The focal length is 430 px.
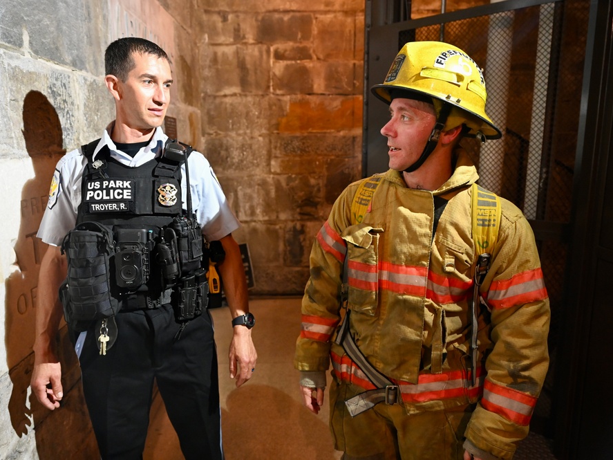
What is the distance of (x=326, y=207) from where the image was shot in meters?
4.74

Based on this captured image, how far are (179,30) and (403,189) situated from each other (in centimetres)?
315

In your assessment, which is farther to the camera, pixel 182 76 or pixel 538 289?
pixel 182 76

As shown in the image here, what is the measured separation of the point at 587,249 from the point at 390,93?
141 centimetres

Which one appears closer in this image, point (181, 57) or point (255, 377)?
point (255, 377)

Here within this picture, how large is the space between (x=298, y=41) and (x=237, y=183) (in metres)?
1.59

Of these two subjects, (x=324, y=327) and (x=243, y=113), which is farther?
(x=243, y=113)

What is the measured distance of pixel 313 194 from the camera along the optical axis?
4.71 meters

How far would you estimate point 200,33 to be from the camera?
439 cm

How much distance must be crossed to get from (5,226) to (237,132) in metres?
3.22

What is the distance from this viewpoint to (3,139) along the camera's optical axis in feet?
5.08

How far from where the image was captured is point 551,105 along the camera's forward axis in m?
2.36

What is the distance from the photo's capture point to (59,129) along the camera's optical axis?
1885mm

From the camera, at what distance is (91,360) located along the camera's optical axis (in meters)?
1.61

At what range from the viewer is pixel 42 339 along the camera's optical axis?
62.6 inches

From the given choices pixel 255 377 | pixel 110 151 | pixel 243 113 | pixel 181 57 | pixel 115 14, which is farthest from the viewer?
pixel 243 113

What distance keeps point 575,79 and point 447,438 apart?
89.7 inches

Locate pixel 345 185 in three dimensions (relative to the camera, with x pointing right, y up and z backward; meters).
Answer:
(0.43, 0.49, -4.66)

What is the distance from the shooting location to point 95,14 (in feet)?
7.21

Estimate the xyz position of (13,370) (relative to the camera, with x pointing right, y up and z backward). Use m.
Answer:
(-1.11, -0.53, -1.61)

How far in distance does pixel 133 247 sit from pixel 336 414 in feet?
3.13

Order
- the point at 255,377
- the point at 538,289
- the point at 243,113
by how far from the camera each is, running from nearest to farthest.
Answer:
the point at 538,289 → the point at 255,377 → the point at 243,113

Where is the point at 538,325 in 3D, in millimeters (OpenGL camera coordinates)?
(707, -291, -1324)
